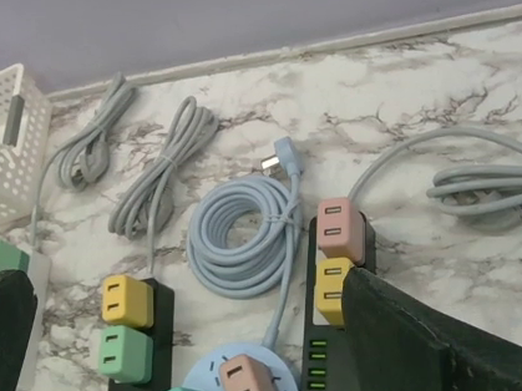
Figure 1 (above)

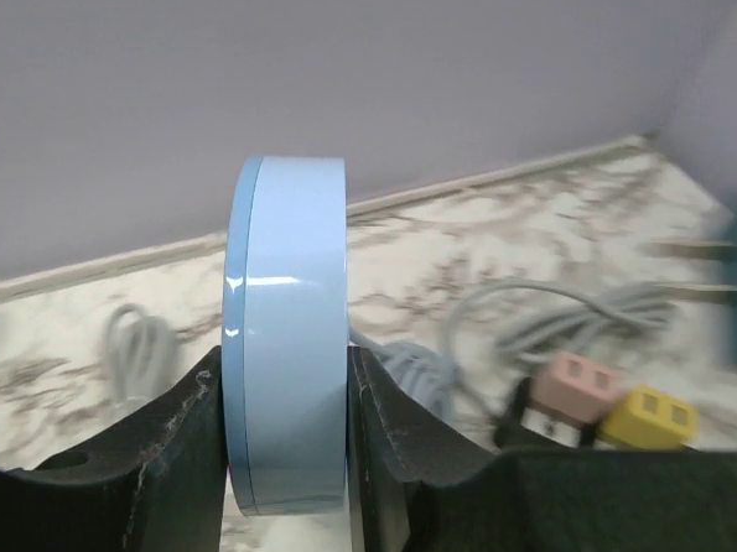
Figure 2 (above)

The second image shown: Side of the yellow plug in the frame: right.
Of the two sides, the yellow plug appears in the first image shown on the left.
